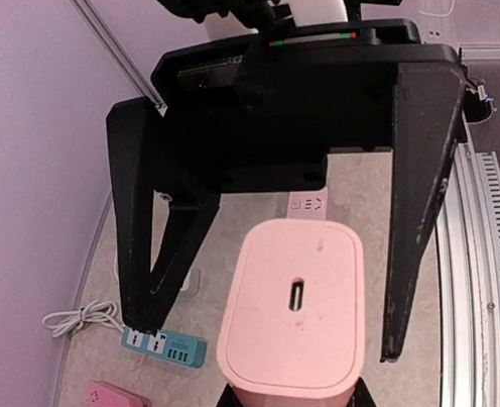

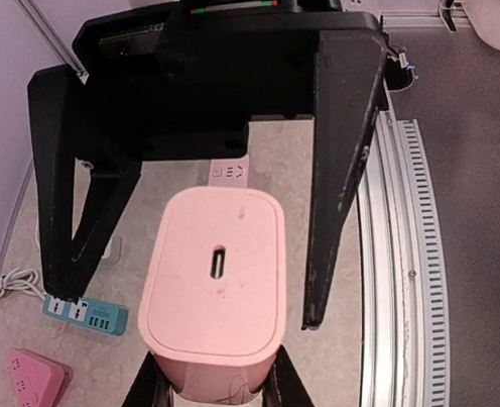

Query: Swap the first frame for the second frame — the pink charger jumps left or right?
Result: left
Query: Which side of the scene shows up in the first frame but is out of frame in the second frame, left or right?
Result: left
